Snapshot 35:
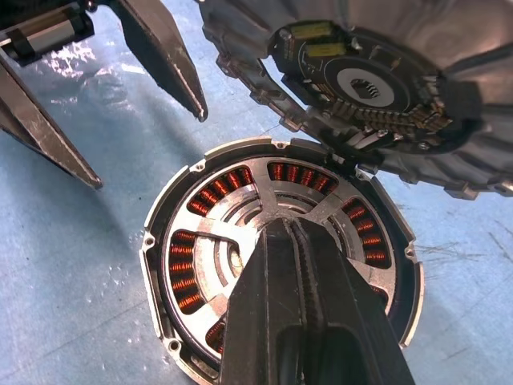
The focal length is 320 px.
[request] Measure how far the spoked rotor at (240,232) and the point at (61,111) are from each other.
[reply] 129 mm.
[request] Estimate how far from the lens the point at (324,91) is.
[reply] 94 mm.
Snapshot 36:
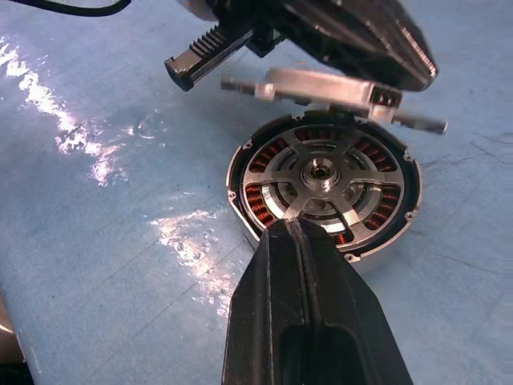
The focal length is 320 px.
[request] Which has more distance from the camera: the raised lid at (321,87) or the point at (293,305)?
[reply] The raised lid at (321,87).
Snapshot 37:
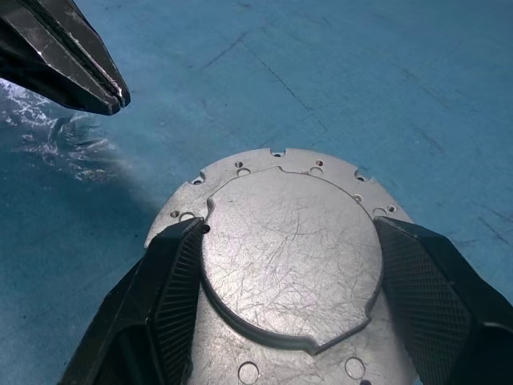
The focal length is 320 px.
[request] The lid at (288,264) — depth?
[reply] 92 mm.
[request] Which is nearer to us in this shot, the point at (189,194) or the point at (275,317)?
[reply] The point at (275,317).
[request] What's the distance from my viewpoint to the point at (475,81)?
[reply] 203 mm.
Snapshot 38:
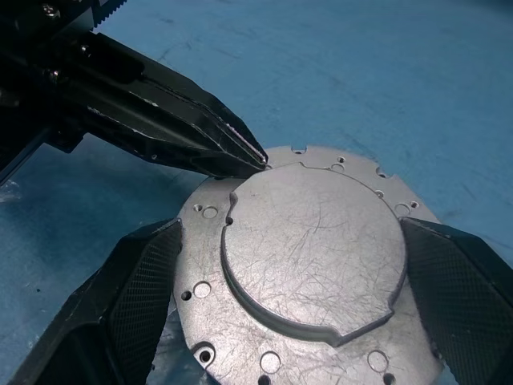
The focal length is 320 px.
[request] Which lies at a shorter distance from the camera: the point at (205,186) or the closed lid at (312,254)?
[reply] The closed lid at (312,254).
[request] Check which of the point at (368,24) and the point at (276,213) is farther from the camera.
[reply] The point at (368,24).
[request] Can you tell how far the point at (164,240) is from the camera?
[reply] 86 mm.
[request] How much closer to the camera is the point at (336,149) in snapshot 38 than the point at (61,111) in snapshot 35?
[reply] 46 mm.
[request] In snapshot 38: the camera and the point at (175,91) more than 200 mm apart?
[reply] No.
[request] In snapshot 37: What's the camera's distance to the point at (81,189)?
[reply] 144 mm.
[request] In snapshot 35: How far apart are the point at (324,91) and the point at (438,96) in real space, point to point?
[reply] 34 mm.
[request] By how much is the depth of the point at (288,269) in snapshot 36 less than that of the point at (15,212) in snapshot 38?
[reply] 69 mm.
